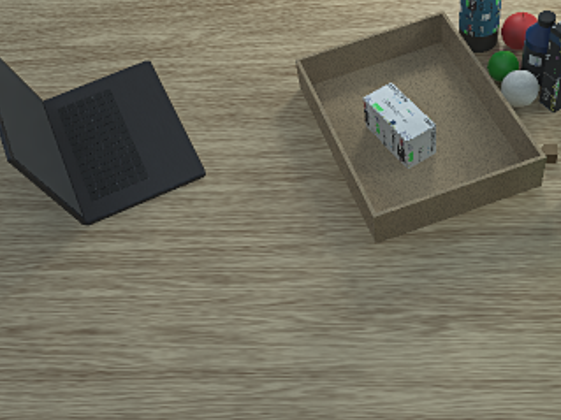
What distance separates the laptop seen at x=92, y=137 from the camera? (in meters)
approx. 1.57 metres

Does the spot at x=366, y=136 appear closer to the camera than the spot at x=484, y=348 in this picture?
no

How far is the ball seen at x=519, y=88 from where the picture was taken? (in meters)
approx. 1.43 metres

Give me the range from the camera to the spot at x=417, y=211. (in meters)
approx. 1.31 metres

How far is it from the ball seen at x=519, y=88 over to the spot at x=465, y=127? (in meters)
approx. 0.11 metres

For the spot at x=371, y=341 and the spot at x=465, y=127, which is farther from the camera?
the spot at x=465, y=127

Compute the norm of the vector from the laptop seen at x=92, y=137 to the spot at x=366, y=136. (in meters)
approx. 0.52 metres

